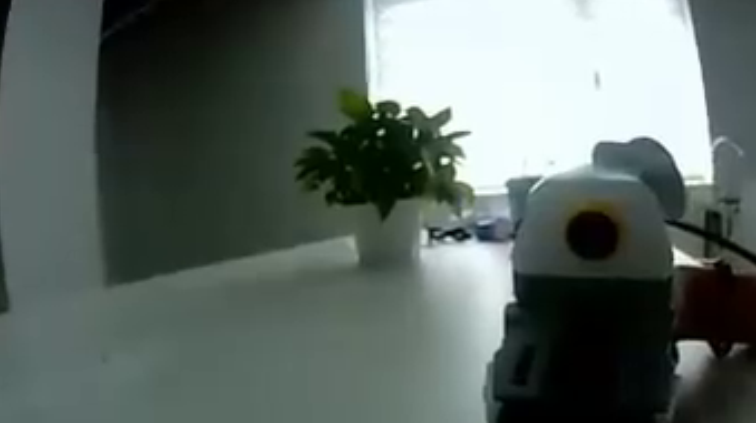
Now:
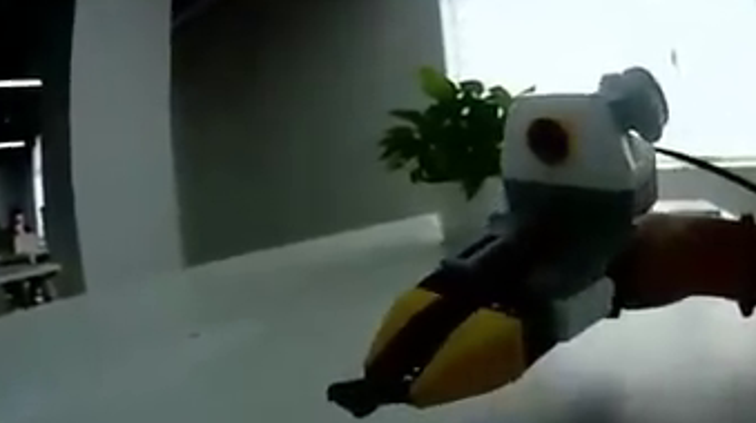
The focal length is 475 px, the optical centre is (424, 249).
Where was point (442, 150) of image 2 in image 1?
[358, 171]
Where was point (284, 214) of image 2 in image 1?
[204, 235]
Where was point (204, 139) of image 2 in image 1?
[127, 156]
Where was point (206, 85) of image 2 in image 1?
[131, 101]
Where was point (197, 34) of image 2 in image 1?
[125, 48]
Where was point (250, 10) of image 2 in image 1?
[179, 24]
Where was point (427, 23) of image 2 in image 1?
[351, 43]
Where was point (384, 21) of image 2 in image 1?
[309, 40]
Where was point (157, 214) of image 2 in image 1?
[79, 233]
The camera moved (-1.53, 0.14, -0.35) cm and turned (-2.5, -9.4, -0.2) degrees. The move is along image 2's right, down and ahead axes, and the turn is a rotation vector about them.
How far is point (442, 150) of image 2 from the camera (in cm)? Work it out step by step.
Same point in image 1: (358, 171)
Lens distortion: small
With the camera's turn undone = (358, 171) rotated by (2.5, 9.4, 0.2) degrees = (436, 150)
Shift in x = 436 - 442 = -6 px, too small to triangulate
Depth ≈ 89.1 cm
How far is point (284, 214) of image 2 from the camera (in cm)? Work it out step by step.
Same point in image 1: (204, 235)
Lens distortion: too large to triangulate
Depth ≈ 311.3 cm
